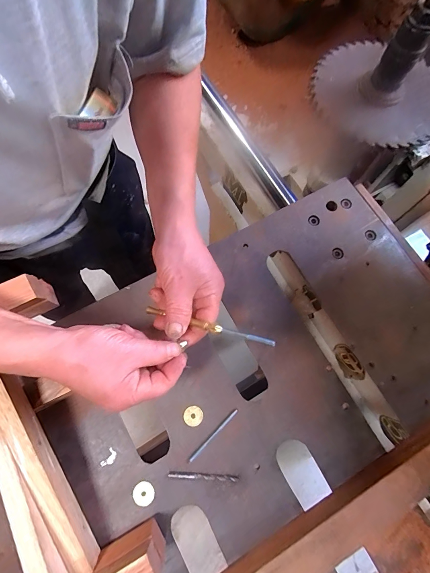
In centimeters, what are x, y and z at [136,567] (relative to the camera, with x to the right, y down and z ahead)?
(-7.5, 26.6, 28.1)

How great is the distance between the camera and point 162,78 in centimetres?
30.9

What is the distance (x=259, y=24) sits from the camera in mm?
1533

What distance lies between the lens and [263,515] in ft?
1.162

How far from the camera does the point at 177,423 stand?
383 millimetres

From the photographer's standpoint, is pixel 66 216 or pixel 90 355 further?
pixel 66 216

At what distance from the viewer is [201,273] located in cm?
30.6

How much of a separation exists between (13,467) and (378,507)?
389 mm

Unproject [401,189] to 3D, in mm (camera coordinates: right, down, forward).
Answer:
(394, -206, 628)

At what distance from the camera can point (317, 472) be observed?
1.231 ft

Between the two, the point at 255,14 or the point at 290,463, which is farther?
the point at 255,14

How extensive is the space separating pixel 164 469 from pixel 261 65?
202.7cm

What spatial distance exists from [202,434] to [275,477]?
10.4 cm

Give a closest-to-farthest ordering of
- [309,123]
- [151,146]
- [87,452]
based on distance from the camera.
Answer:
[151,146] < [87,452] < [309,123]

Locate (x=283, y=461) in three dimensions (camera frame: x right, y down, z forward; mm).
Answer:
(86, 221, 375)

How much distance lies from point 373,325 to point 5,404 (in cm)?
46.3

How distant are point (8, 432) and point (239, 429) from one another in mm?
258

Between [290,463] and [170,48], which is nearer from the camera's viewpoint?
[170,48]

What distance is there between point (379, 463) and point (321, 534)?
0.106m

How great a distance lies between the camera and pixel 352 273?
453 mm

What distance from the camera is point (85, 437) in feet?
1.233

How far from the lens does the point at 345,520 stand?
319mm

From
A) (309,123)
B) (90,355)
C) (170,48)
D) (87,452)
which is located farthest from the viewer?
(309,123)
